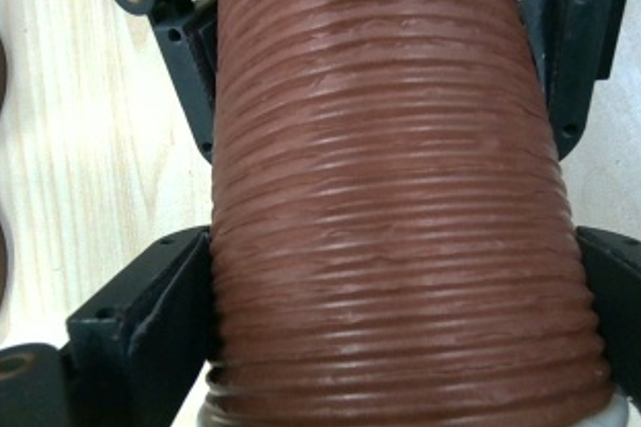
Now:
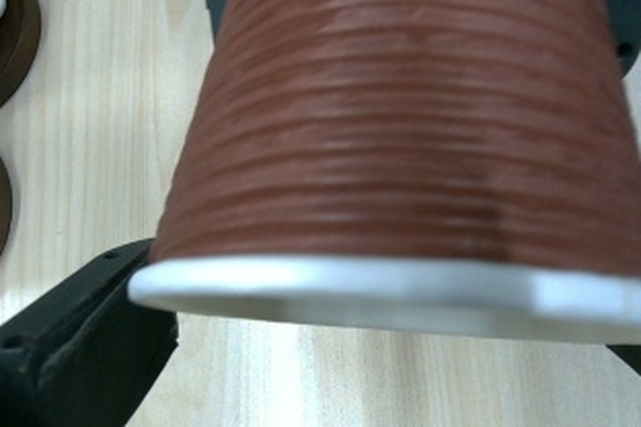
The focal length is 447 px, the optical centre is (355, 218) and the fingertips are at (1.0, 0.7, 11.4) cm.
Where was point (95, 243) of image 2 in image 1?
[91, 276]
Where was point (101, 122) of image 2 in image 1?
[80, 155]
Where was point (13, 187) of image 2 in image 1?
[4, 229]
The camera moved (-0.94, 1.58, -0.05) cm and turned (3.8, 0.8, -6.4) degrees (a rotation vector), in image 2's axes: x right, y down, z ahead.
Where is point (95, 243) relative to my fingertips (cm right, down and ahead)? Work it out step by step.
In image 1: (91, 276)
Lens distortion: small
With the camera's turn undone = (91, 276) rotated by (-3.8, -0.8, 6.4) degrees = (74, 276)
Disparity in y = 276 - 243 = 33 px
Pixels from centre = 276 - 218 = 58 px
Depth = (focal length * move down - pixels from centre * move ahead) / disparity = (447 * 1.58 - 58 * (-0.05)) / 33 = (706.26 - (-2.9)) / 33 = 709.16 / 33 = 21.5 cm
Right of the camera = (x - centre x) * depth / focal length = (95 - 355) * 21.5 / 447 = -12.5 cm
Down from the camera = (y - centre y) * depth / focal length = (243 - 218) * 21.5 / 447 = 1.2 cm
Offset = (right, down, depth) - fingertips = (-12.5, 1.2, 21.5) - (1.0, 0.7, 11.4) = (-13.5, 0.5, 10.1) cm
Between the fingers? no
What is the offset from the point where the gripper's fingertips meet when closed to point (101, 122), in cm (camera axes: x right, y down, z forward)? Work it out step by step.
In image 1: (80, 155)
Lens distortion: small
With the camera's turn undone = (80, 155) rotated by (-3.8, -0.8, 6.4) degrees = (81, 154)
Disparity in y = 154 - 122 = 32 px
Pixels from centre = 154 - 218 = -64 px
Depth = (focal length * move down - pixels from centre * move ahead) / disparity = (447 * 1.58 - (-64) * (-0.05)) / 32 = (706.26 - 3.2) / 32 = 703.06 / 32 = 22.0 cm
Right of the camera = (x - centre x) * depth / focal length = (101 - 355) * 22.0 / 447 = -12.5 cm
Down from the camera = (y - centre y) * depth / focal length = (122 - 218) * 22.0 / 447 = -4.7 cm
Offset = (right, down, depth) - fingertips = (-12.5, -4.7, 22.0) - (1.0, 0.7, 11.4) = (-13.5, -5.4, 10.6) cm
Between the fingers? no
